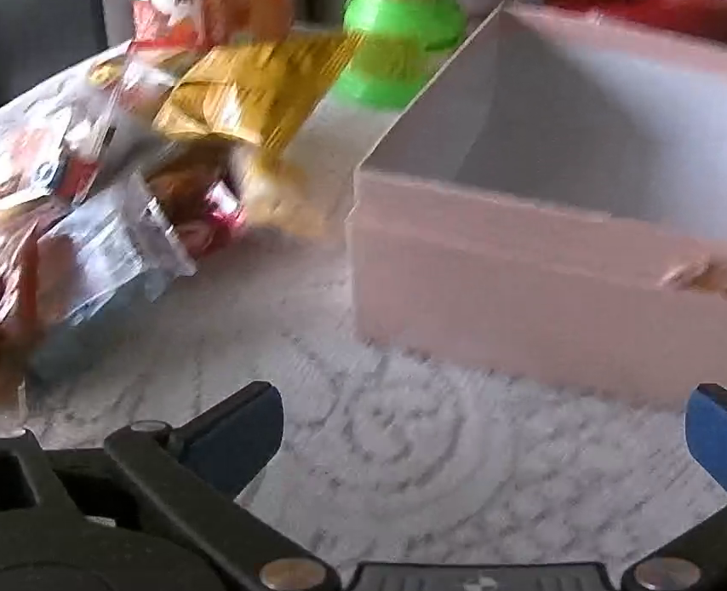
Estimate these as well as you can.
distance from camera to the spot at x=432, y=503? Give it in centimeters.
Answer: 18.2
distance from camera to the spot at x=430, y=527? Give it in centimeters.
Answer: 17.6
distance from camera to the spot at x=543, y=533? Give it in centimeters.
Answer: 17.1
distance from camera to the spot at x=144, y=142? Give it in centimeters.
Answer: 29.9
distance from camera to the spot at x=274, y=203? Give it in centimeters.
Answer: 26.7
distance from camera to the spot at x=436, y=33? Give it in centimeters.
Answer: 36.2
